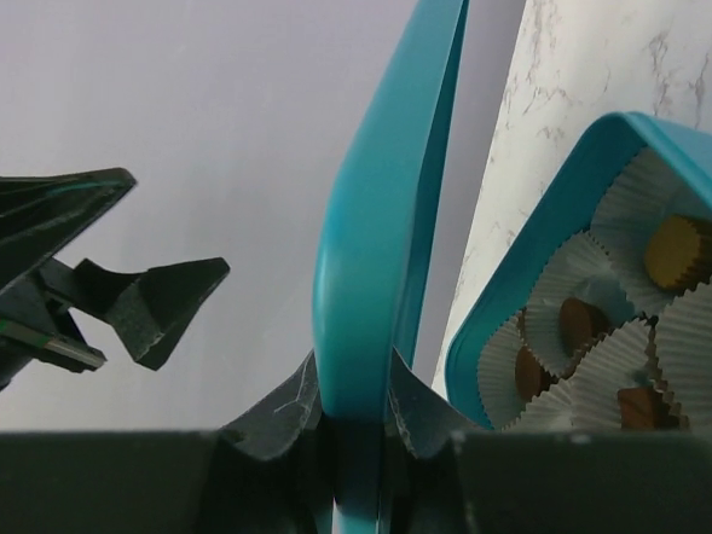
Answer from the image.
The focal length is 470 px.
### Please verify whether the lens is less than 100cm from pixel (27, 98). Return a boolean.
True

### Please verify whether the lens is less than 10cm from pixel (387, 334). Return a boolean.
True

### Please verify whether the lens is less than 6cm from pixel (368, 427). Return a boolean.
False

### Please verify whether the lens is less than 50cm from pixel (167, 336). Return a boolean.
True

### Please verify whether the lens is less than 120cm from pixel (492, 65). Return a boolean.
True

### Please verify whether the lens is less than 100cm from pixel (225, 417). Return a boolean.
True

